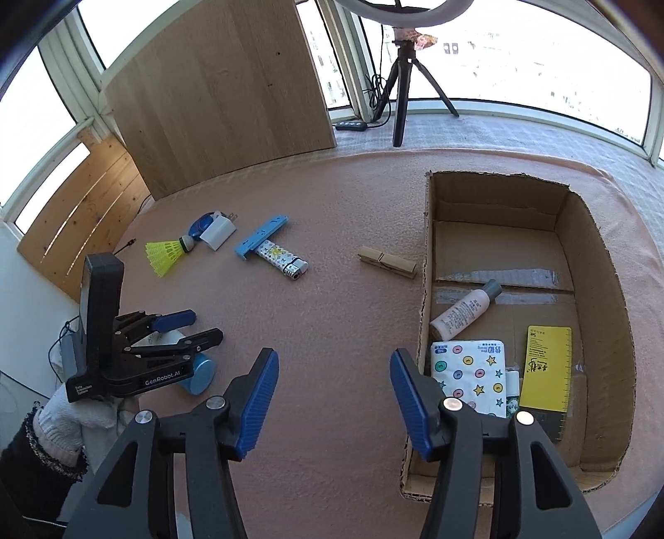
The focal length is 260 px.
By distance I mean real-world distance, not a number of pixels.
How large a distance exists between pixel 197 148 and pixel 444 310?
566 millimetres

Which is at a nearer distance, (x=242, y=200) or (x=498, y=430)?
(x=498, y=430)

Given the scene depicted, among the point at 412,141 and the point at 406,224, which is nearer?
the point at 406,224

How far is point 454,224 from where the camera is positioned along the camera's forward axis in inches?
9.60

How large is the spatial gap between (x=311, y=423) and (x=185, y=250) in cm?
32.2

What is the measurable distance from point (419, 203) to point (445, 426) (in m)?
0.27

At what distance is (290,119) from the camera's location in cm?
38.3

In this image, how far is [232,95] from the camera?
1.152 ft

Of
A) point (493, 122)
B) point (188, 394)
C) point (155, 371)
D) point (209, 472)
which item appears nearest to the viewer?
point (209, 472)

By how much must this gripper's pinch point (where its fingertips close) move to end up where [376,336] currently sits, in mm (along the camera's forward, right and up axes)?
(83, 35, -4)

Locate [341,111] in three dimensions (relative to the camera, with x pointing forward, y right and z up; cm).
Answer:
(47.5, 1.8, 39.6)

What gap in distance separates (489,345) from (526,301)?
0.261ft

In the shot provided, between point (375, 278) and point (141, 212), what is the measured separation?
729 mm

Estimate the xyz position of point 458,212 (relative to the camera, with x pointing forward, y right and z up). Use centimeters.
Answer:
(23.7, 12.9, 7.8)

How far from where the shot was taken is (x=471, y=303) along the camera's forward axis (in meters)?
0.18

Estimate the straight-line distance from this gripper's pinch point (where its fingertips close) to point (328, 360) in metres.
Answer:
0.09

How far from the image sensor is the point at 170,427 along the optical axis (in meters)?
0.06

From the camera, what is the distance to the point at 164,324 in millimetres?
245

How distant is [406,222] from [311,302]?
0.442 feet

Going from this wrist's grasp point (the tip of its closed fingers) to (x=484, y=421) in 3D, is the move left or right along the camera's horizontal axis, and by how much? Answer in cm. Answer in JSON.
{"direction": "right", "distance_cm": 4.9}

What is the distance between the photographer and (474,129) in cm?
35.2

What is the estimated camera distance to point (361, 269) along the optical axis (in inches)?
9.99

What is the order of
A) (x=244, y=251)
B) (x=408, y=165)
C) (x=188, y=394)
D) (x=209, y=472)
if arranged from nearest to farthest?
(x=209, y=472), (x=188, y=394), (x=244, y=251), (x=408, y=165)

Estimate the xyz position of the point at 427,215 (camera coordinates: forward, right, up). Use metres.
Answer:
(0.182, 0.072, 0.056)

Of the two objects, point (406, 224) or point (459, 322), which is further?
point (406, 224)

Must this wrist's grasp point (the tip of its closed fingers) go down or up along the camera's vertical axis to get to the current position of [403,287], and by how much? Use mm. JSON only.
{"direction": "up", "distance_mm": 37}

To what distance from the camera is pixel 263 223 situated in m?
0.34
